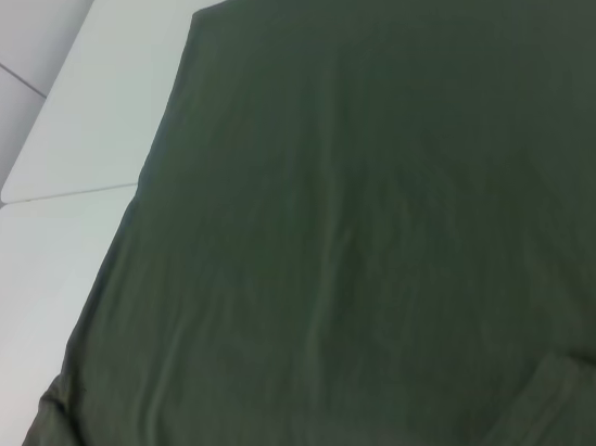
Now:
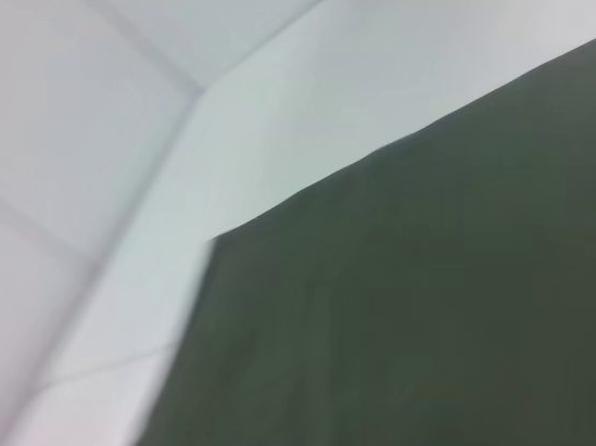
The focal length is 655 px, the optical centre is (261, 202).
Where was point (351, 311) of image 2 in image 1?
[327, 180]
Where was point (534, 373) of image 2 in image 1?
[527, 270]
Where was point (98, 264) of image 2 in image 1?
[32, 87]
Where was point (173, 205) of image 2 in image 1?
[118, 29]
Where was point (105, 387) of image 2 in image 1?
[50, 225]
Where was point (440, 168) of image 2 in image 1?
[437, 29]
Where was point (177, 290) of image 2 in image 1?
[127, 129]
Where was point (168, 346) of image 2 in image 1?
[120, 191]
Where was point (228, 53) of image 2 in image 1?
out of view
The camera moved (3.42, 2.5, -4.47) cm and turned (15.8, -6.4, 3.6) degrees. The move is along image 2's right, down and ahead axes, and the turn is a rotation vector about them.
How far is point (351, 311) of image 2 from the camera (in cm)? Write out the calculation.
In image 1: (327, 180)
Lens distortion: small
Corrected for the turn = (327, 180) rotated by (-15.8, 6.4, -3.6) degrees = (410, 358)
Parallax in x = 410 - 351 = 59 px
Pixels from centre = 410 - 261 = 149 px
Depth = (focal length × move right - pixels from centre × move ahead) / parallax = (655 × 3.42 - 149 × (-4.47)) / 59 = (2240.1 - (-666.03)) / 59 = 2906.13 / 59 = 49.3 cm
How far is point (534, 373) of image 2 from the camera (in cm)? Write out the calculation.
In image 1: (527, 270)
Lens distortion: small
Corrected for the turn = (527, 270) rotated by (-15.8, 6.4, -3.6) degrees = (650, 451)
Parallax in x = 650 - 534 = 116 px
Pixels from centre = 650 - 261 = 389 px
Depth = (focal length × move right - pixels from centre × move ahead) / parallax = (655 × 3.42 - 389 × (-4.47)) / 116 = (2240.1 - (-1738.83)) / 116 = 3978.93 / 116 = 34.3 cm
